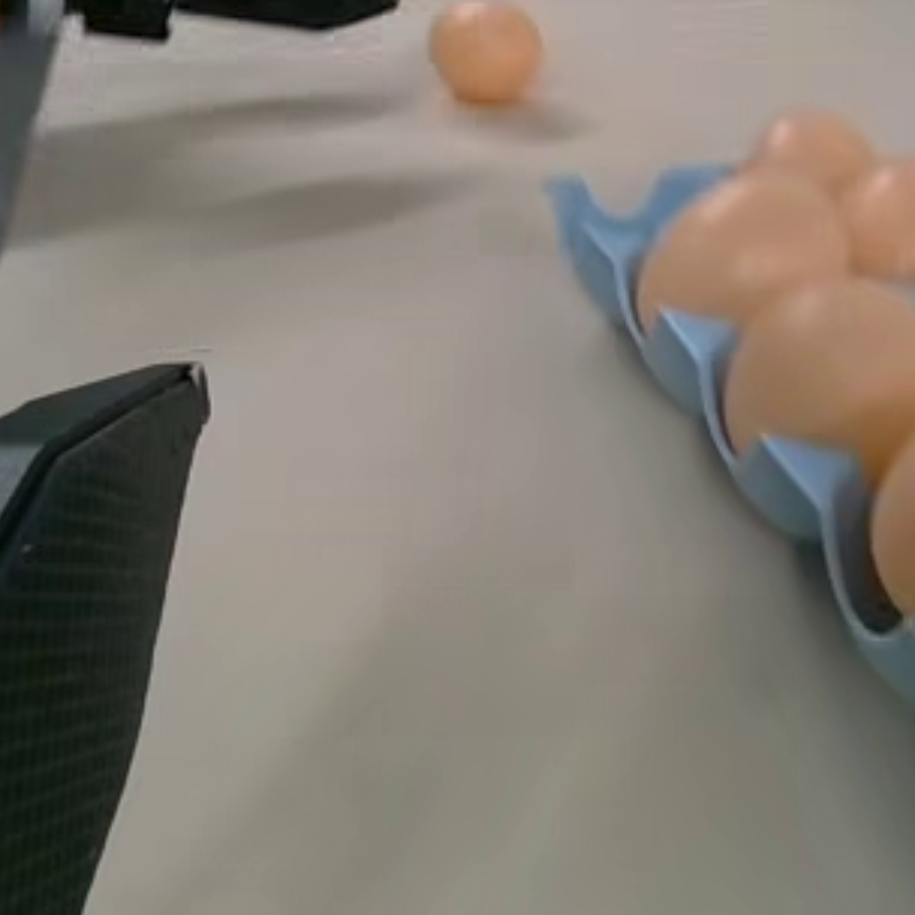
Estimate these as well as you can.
### Give your best guess for how wide the loose egg is.
42 mm

### Which one is more in the foreground, the carton or the loose egg?
The carton

